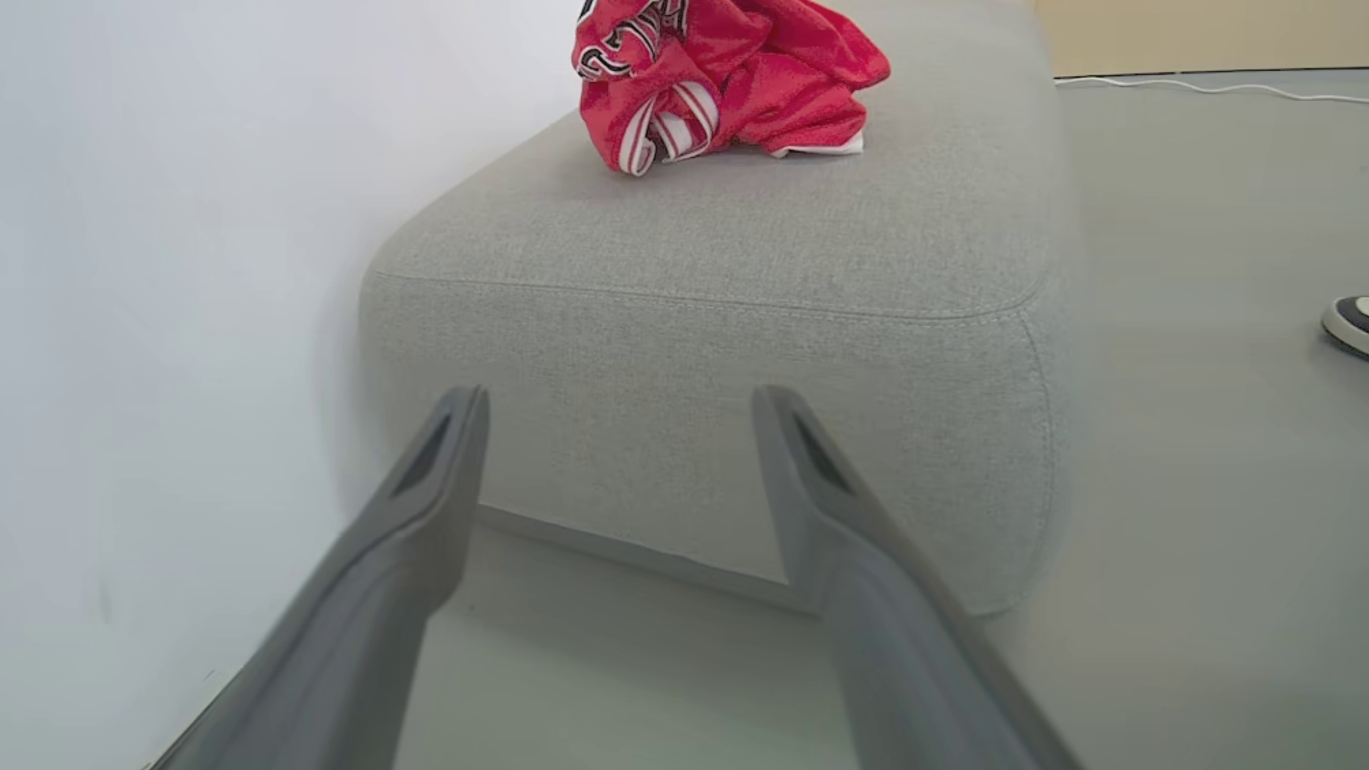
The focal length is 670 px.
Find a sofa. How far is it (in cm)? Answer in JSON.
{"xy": [746, 289], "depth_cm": 39.4}
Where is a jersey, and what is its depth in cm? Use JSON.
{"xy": [716, 59], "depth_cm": 45.7}
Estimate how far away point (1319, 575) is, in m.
0.504
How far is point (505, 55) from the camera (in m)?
0.752
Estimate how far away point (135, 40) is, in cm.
43.6
